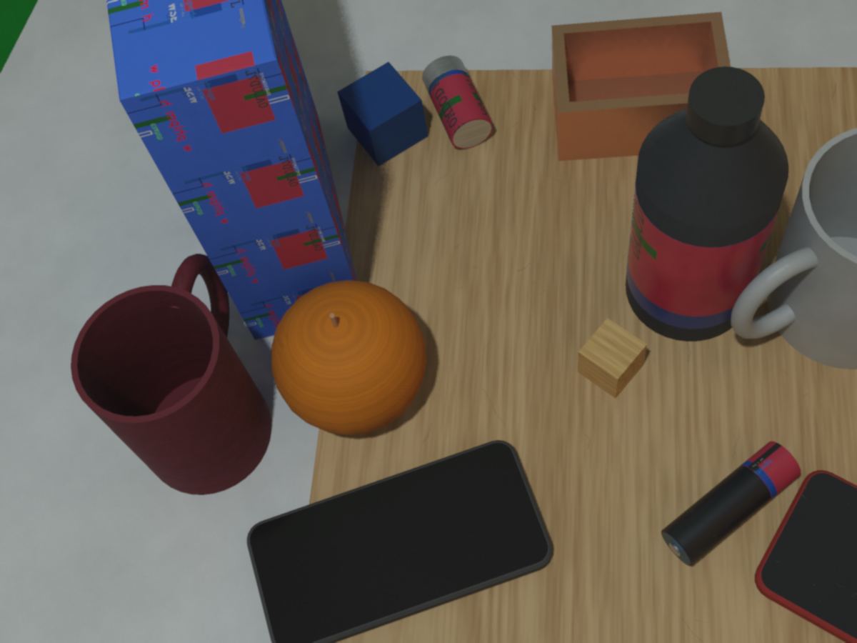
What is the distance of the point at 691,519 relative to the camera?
1.695 ft

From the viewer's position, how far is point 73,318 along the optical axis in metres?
0.627

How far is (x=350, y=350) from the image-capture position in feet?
1.707

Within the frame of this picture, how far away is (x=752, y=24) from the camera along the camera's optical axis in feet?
2.193

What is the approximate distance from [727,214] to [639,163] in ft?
0.154

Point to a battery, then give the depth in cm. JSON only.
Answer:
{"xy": [730, 503], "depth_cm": 51.7}

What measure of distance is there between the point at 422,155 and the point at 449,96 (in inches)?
1.49

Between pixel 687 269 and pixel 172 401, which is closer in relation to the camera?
pixel 687 269

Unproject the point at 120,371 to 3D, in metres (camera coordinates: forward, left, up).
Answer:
(0.544, 0.151, -0.024)

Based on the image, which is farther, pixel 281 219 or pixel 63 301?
pixel 63 301

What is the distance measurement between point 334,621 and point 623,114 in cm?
30.3

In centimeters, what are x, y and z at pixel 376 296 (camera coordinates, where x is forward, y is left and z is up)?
(53.8, 2.5, 1.2)

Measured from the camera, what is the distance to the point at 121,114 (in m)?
0.690

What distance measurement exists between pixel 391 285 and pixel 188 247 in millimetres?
123

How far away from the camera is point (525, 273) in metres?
0.608

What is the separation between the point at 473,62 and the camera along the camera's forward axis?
2.226 feet

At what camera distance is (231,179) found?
0.480m

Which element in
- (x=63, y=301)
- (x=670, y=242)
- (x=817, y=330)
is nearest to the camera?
(x=670, y=242)

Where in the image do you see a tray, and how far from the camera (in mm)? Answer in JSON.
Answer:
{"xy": [627, 73], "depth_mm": 654}
